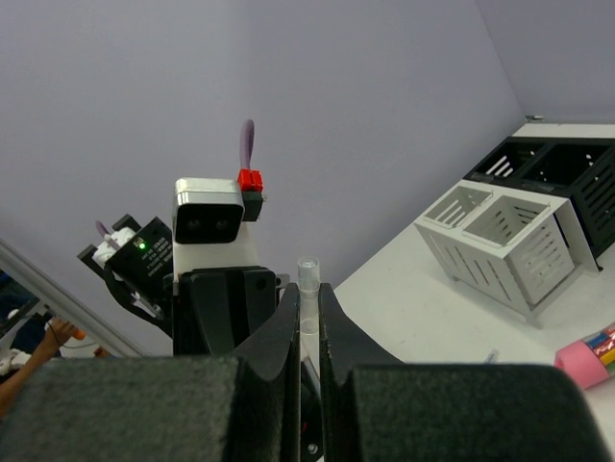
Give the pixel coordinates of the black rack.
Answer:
(567, 177)

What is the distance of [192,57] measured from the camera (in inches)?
26.91

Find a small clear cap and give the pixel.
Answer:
(307, 275)

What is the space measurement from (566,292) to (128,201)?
73.5 cm

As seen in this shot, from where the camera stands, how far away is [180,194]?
0.737 ft

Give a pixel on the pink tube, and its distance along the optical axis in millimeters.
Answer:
[588,359], 375 millimeters

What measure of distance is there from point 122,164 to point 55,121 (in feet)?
0.408

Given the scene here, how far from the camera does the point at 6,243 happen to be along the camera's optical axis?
0.678 meters

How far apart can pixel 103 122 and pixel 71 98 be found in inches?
2.37

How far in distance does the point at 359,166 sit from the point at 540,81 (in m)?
0.427

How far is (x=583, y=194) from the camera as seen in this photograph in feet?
1.446

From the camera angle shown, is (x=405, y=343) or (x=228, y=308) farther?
(x=405, y=343)

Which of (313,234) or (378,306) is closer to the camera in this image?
(378,306)

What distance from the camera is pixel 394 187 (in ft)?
2.835

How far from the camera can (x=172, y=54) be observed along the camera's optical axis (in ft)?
2.209

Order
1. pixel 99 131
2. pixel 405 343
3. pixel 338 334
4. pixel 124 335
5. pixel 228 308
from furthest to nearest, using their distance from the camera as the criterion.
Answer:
pixel 124 335 → pixel 99 131 → pixel 405 343 → pixel 228 308 → pixel 338 334

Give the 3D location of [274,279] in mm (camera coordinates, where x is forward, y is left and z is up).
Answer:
(251, 27, -28)

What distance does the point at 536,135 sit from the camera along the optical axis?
0.799 metres

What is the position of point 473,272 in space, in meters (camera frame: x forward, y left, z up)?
(0.526, -0.221, -0.050)

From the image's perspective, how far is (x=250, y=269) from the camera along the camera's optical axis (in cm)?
25.2

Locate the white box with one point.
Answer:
(495, 236)
